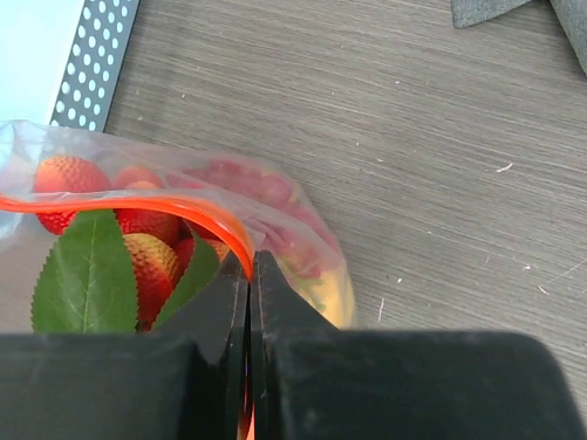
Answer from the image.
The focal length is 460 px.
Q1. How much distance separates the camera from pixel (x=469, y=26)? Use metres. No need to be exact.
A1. Roughly 0.36 m.

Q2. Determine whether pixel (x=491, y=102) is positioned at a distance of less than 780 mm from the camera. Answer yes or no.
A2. Yes.

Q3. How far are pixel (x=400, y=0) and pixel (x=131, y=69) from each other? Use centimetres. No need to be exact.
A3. About 23 cm apart.

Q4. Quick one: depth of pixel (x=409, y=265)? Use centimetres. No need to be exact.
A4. Close to 34 cm.

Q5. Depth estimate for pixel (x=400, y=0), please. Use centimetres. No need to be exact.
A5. Around 37 cm.

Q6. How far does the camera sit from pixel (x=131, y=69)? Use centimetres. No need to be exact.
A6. It's about 39 cm away.

